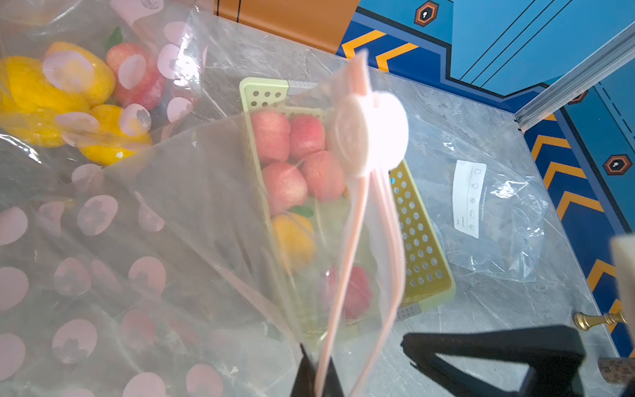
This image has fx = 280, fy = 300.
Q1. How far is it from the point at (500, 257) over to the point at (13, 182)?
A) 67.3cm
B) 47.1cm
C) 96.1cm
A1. A)

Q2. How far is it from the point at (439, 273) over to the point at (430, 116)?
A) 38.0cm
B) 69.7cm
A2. A)

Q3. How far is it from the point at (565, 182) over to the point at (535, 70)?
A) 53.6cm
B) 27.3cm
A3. B)

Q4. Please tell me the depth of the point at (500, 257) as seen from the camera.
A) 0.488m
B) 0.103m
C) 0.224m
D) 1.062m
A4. A)

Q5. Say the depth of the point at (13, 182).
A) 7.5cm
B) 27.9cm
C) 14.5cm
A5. B)

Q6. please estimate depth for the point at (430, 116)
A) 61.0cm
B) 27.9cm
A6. A)

